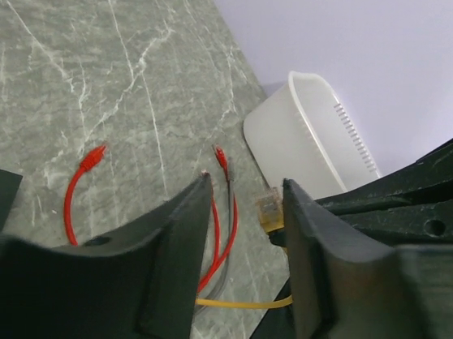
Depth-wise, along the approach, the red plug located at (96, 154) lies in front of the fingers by 14 cm.
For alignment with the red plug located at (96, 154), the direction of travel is left.
